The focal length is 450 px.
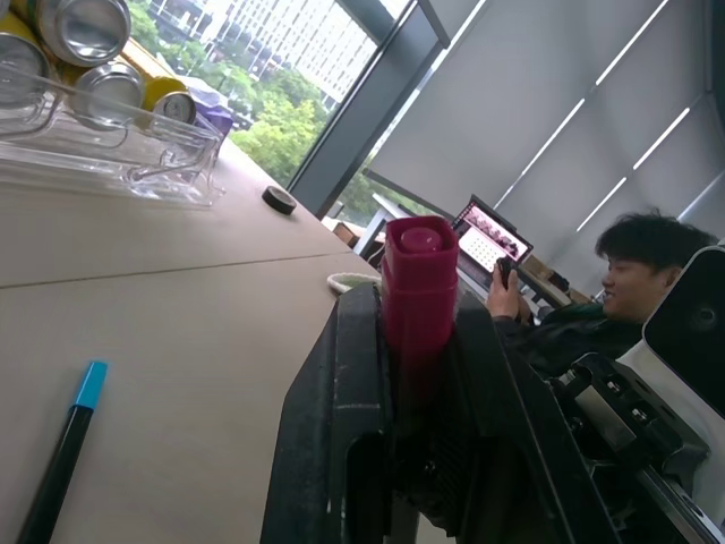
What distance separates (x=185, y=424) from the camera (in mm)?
235

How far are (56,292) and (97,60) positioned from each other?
182mm

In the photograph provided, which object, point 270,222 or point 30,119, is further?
point 270,222

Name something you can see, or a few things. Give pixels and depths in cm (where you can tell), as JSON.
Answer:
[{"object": "person", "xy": [589, 312]}, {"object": "pink-ended pen", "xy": [418, 289], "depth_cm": 6.4}]

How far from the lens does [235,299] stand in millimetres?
375

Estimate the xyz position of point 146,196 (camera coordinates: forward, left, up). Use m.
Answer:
(0.428, 0.207, 0.075)

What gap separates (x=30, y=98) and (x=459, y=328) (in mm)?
346

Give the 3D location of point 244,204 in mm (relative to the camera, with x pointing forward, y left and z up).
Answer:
(582, 153, 91)

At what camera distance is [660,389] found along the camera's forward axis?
0.144 meters

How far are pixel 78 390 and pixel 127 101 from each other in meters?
0.252

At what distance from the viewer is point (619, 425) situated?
0.415 feet

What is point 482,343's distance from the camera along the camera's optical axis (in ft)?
0.226

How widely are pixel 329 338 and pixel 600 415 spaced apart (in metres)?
0.100

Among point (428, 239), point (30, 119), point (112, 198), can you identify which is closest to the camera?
point (428, 239)

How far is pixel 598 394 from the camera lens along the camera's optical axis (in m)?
0.135

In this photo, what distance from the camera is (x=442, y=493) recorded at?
6.9 centimetres

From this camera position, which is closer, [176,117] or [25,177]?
[25,177]

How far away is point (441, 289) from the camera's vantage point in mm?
64
